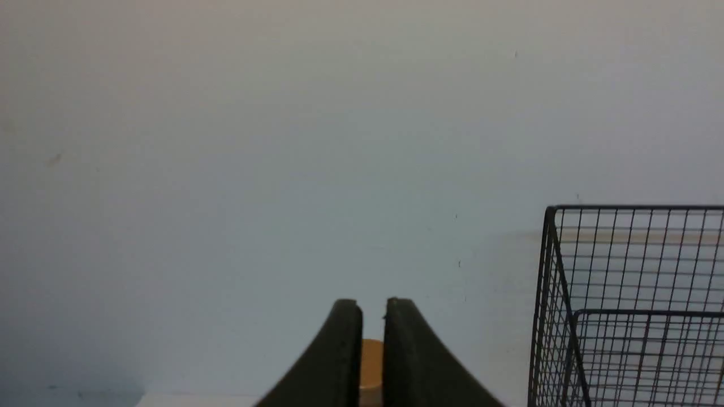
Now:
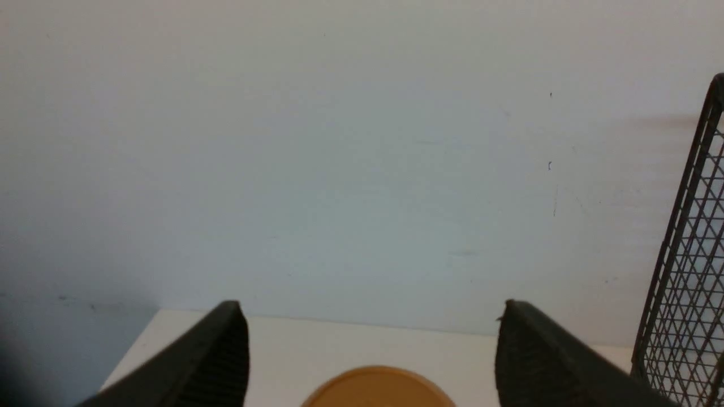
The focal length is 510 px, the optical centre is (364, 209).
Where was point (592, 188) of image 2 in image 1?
[482, 288]
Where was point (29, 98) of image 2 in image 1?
[59, 221]
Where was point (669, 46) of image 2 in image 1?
[518, 195]
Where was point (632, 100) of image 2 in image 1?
[500, 228]
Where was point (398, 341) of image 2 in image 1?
out of view
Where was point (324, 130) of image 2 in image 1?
[293, 247]
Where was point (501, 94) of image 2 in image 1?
[417, 223]
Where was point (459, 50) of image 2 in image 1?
[388, 194]
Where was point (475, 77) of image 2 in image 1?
[399, 211]
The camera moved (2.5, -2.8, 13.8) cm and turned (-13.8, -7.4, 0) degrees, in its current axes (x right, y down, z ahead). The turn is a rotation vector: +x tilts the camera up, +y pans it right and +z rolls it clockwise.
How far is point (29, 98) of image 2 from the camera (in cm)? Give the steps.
In image 1: (59, 221)
Lens distortion: small
Without the rotation = (59, 221) rotated by (13.8, 7.4, 0) degrees = (137, 100)
Shift in x = 137 - 29 = 108 px
Pixels from centre = 137 - 364 = -227 px
Depth = (focal length * move right - pixels from centre * move ahead) / shift = (510 * 2.5 - (-227) * 13.8) / 108 = (1275 - (-3132.6)) / 108 = 4407.6 / 108 = 40.8 cm
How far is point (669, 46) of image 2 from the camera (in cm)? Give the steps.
In image 1: (518, 195)
Lens distortion: small
Without the rotation = (518, 195) rotated by (13.8, 7.4, 0) degrees = (601, 65)
Shift in x = 601 - 669 = -68 px
Pixels from centre = 601 - 364 = 237 px
Depth = (focal length * move right - pixels from centre * move ahead) / shift = (510 * 2.5 - 237 * 13.8) / (-68) = (1275 - 3270.6) / (-68) = -1995.6 / (-68) = 29.3 cm
